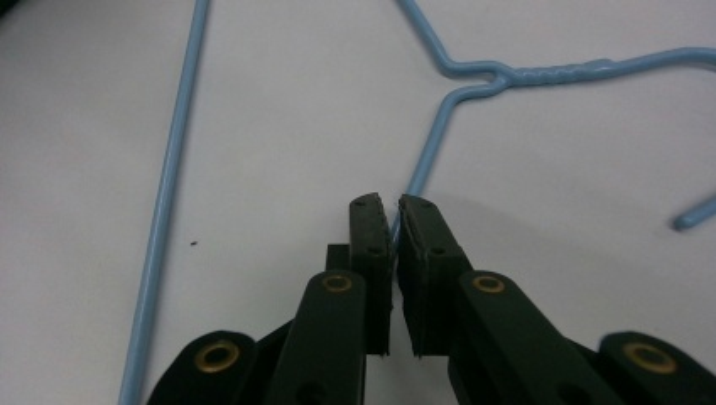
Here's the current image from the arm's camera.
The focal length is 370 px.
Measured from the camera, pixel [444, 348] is 7 centimetres away.
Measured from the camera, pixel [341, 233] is 11 centimetres away.
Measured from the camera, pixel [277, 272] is 11 centimetres away.
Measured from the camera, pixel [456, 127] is 12 centimetres away.
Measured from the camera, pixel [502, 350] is 5 centimetres away.
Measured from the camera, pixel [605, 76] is 12 centimetres away.
